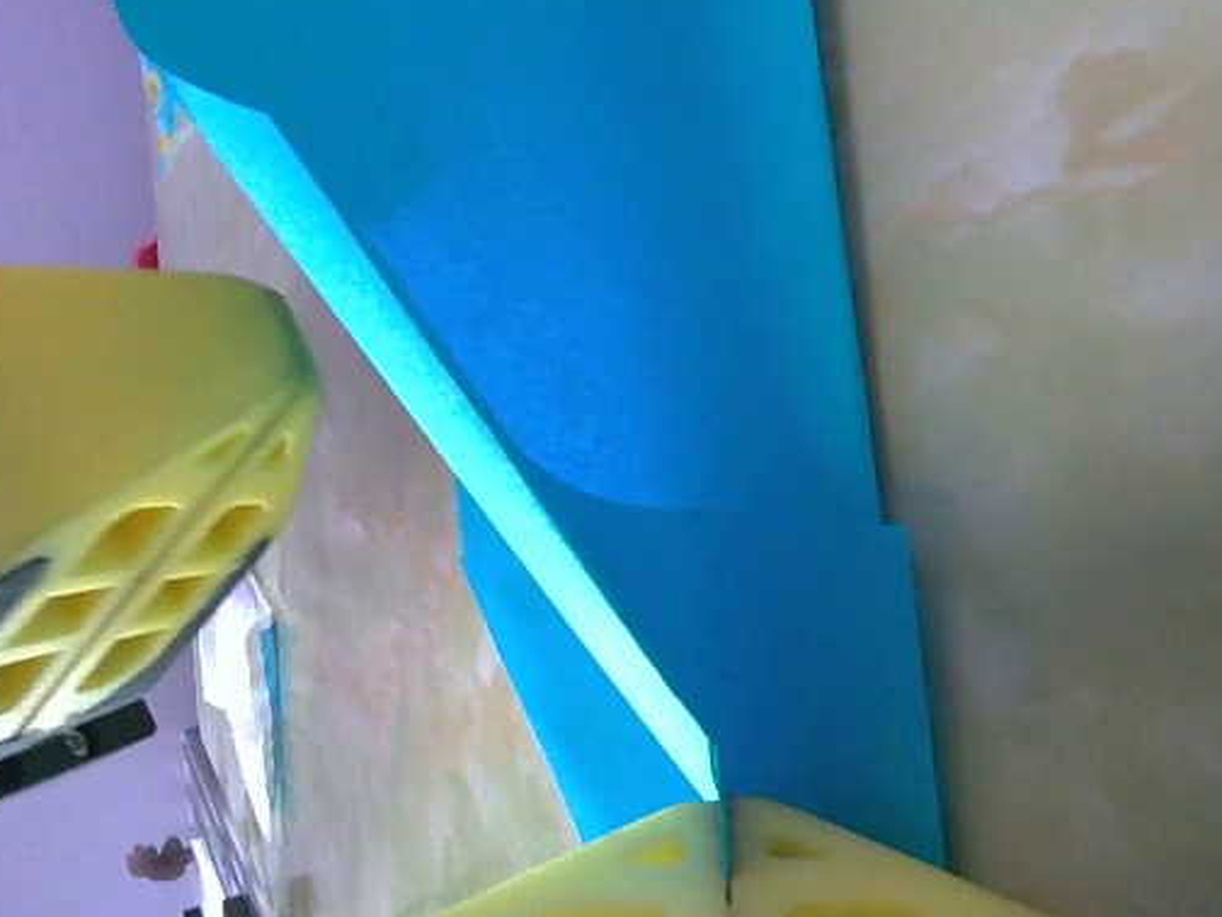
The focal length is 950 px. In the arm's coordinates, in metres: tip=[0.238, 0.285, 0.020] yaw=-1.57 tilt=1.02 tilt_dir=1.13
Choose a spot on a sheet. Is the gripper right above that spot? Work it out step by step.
Sheet: at (631, 255)
Where the gripper would land: (801, 820)
Gap right in the image ~ 0.007 m (measured in the arm's xy plane; from this camera angle, the point appears left of the landing spot)
Gap up in the image ~ 0.055 m
Image right, in the arm's axes = (cos(yaw), sin(yaw)) = (cos(-1.57), sin(-1.57)) = (0.001, -1.000)
Image up, in the arm's axes = (-sin(yaw), cos(yaw)) = (1.000, 0.001)
Move = gap right * image right + gap up * image up = 0.007 * (0.001, -1.000) + 0.055 * (1.000, 0.001) = (0.055, -0.007) m
Target = tip + move = (0.238, 0.285) + (0.055, -0.007) = (0.293, 0.278) m
Length of the move = sqrt(0.055**2 + (-0.007)**2) = 0.055 m
Lined up (within 0.02 m)? 0.055 >= 0.02, so no
